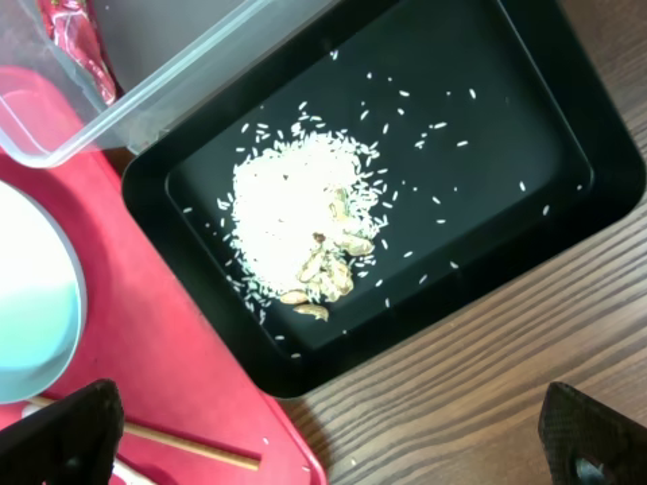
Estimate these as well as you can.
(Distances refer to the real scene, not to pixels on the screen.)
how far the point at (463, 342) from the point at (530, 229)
The direct distance between the point at (463, 342) and the point at (530, 229) works out to 0.092 metres.

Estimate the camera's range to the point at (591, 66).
From the lens, the point at (591, 66) is about 0.226 metres away.

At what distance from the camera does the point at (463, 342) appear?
The image puts the point at (463, 342) at a depth of 0.312 metres.

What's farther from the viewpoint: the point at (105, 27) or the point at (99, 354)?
Between the point at (99, 354) and the point at (105, 27), the one that lies farther from the camera is the point at (99, 354).

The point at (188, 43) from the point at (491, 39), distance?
distance from the point at (188, 43) to the point at (491, 39) is roughly 0.192 metres

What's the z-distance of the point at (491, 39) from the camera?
The distance between the camera and the point at (491, 39) comes out to 0.264 metres.

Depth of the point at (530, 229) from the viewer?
Relative to the camera, the point at (530, 229) sits at a depth of 0.286 metres.

